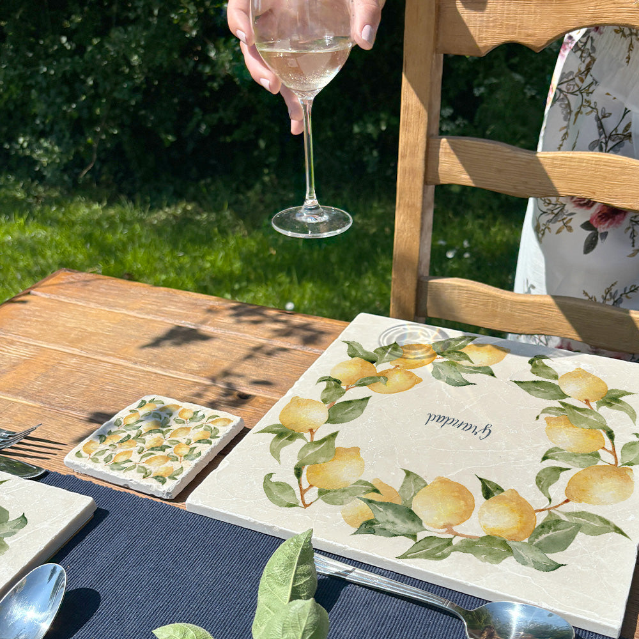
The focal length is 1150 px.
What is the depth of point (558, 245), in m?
1.419
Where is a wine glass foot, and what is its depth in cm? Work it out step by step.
Pixel: (312, 222)
Edge pixels: (271, 222), (352, 221)
Span in the image = √((352 - 271)² + (222 - 221)²) = 81 px
Real span ≈ 6.9 cm
Distance = focal length · real span / span in the image = 1150 · 6.9 / 81 = 98.0 cm
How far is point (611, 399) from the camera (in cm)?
99.6
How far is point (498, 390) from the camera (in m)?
1.011
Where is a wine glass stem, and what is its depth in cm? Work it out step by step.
Pixel: (308, 156)
Edge pixels: (306, 99), (311, 209)
Span in the image = √((311 - 306)² + (209 - 99)²) = 110 px
Real span ≈ 9.2 cm
Distance = focal length · real span / span in the image = 1150 · 9.2 / 110 = 96.2 cm
